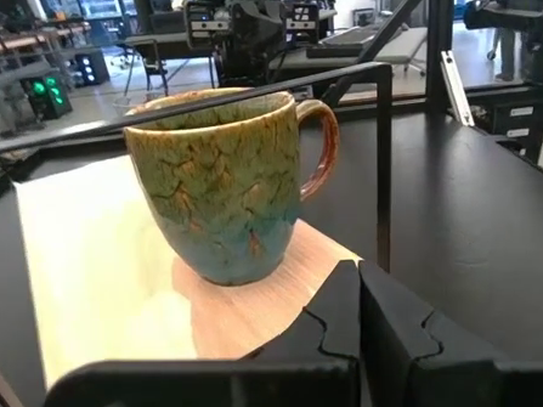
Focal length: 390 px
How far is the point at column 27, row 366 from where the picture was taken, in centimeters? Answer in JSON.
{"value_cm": 31.3}

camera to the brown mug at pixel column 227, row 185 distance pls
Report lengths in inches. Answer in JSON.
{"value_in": 8.6}

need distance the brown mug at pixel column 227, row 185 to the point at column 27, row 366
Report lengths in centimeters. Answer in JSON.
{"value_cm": 22.5}

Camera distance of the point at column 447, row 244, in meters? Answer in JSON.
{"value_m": 0.361}

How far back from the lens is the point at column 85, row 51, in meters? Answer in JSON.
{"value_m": 4.920}

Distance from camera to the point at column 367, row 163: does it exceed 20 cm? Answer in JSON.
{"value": true}

